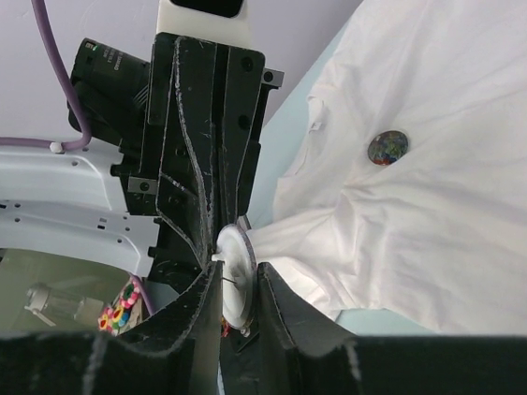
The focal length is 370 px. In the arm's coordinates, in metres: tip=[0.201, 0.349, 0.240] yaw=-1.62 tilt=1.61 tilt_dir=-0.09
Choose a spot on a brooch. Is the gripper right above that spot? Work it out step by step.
Brooch: at (237, 271)
Spot straight below the gripper: (478, 383)
Gap right in the picture ≈ 0.000 m
Gap up in the picture ≈ -0.002 m
Picture right, in the arm's axes = (cos(yaw), sin(yaw)) = (cos(-1.62), sin(-1.62)) = (-0.049, -0.999)
Picture up, in the arm's axes = (-sin(yaw), cos(yaw)) = (0.999, -0.049)
Move = gap right * picture right + gap up * picture up = 0.000 * (-0.049, -0.999) + (-0.002) * (0.999, -0.049) = (-0.002, 0.000) m
Goal = tip + move = (0.201, 0.349) + (-0.002, 0.000) = (0.199, 0.349) m
Length of the move = sqrt((-0.002)^2 + 0.000^2) = 0.002 m
Lined up (within 0.02 m)? 0.002 < 0.02, so yes
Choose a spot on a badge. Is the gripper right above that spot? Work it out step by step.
Badge: at (388, 147)
Spot straight below the gripper: (478, 383)
Gap right in the picture ≈ 0.014 m, ignoring height (the point only appears left of the landing spot because of the viewpoint)
Gap up in the picture ≈ 0.246 m
Picture right, in the arm's axes = (cos(yaw), sin(yaw)) = (cos(-1.62), sin(-1.62)) = (-0.049, -0.999)
Picture up, in the arm's axes = (-sin(yaw), cos(yaw)) = (0.999, -0.049)
Move = gap right * picture right + gap up * picture up = 0.014 * (-0.049, -0.999) + 0.246 * (0.999, -0.049) = (0.245, -0.026) m
Goal = tip + move = (0.201, 0.349) + (0.245, -0.026) = (0.446, 0.323) m
Length of the move = sqrt(0.245^2 + (-0.026)^2) = 0.246 m
Lined up (within 0.02 m)? 0.246 >= 0.02, so no
